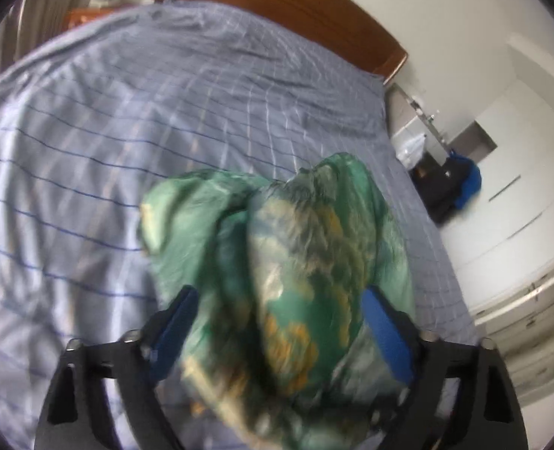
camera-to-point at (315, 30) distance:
111.7 cm
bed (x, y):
(113, 127)
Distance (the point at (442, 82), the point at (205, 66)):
216.1 cm
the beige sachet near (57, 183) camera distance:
not visible
